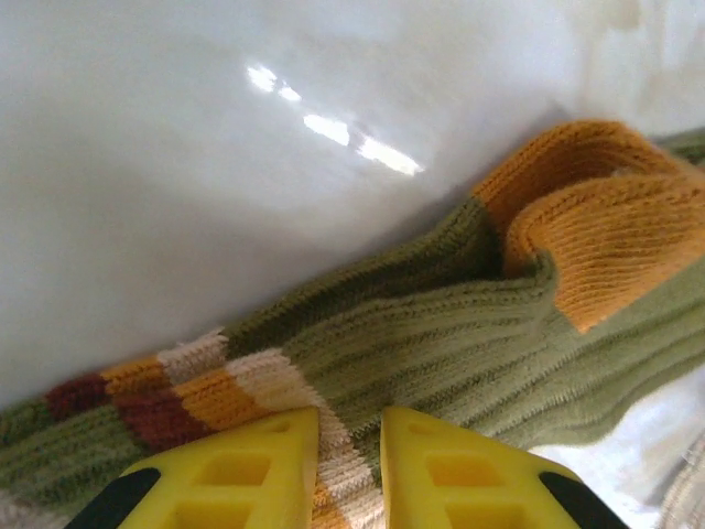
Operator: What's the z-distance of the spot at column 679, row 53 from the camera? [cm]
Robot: 8.5 cm
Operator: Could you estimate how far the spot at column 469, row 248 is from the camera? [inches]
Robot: 3.3 in
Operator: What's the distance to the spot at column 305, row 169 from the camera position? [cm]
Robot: 6.8 cm
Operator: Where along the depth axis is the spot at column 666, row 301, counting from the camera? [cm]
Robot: 11.4 cm
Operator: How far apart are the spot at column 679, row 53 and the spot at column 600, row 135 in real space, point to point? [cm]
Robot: 2.7 cm
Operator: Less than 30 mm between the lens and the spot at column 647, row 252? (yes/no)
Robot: No
